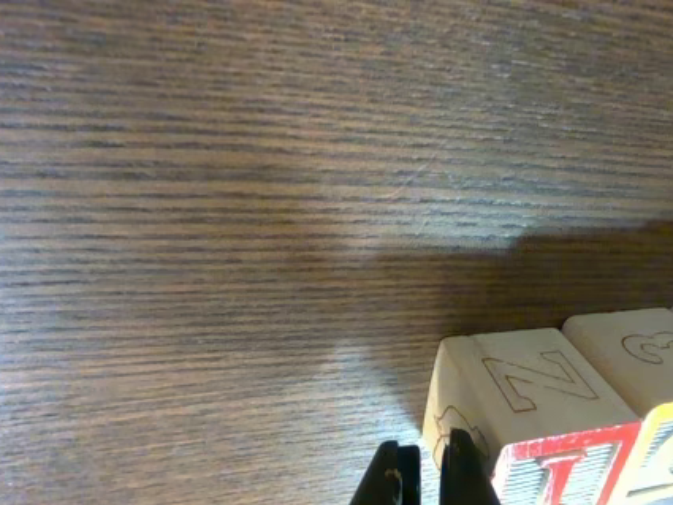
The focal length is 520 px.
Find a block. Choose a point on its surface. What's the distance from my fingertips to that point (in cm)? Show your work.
Where the fingertips would meet: pixel (405, 468), depth ~ 9.5 cm
Block: pixel (517, 390), depth ~ 9.6 cm
Forward = object depth - fingertip depth = 9.6 - 9.5 = 0.1 cm
Right of the fingertips ~ 2.1 cm
Down from the fingertips ~ -1.4 cm
Total distance = sqrt(forward**2 + right**2 + down**2) = sqrt(0.1**2 + 2.1**2 + (-1.4)**2) = 2.5 cm
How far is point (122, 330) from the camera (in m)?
0.089
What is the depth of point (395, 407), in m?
0.117
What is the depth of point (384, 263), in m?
0.097
